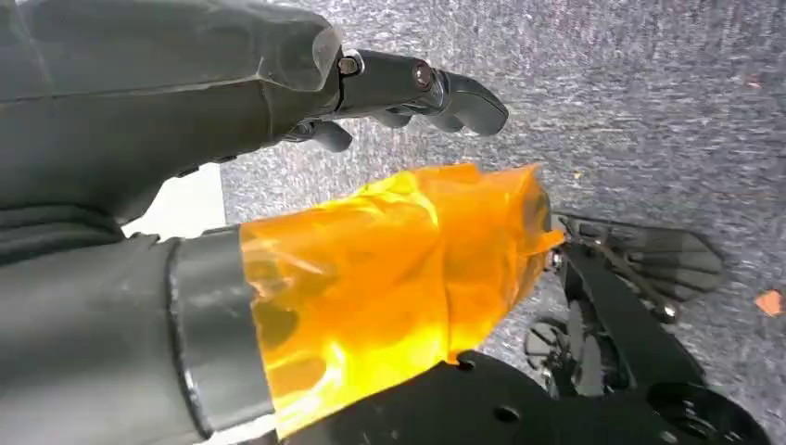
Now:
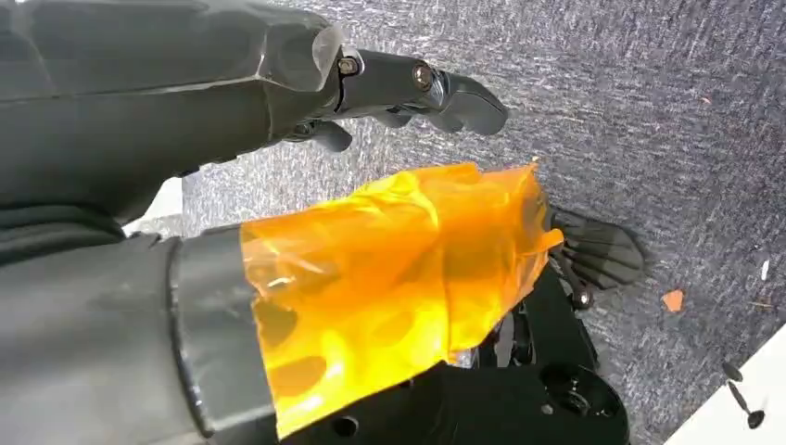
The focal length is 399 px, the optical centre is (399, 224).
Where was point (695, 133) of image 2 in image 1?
[750, 119]
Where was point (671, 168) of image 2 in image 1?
[731, 160]
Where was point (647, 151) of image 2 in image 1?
[699, 148]
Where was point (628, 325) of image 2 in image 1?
[721, 338]
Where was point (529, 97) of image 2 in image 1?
[560, 117]
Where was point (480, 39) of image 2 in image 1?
[500, 70]
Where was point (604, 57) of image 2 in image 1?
[631, 64]
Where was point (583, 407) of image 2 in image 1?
[708, 431]
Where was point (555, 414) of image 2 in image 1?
[679, 441]
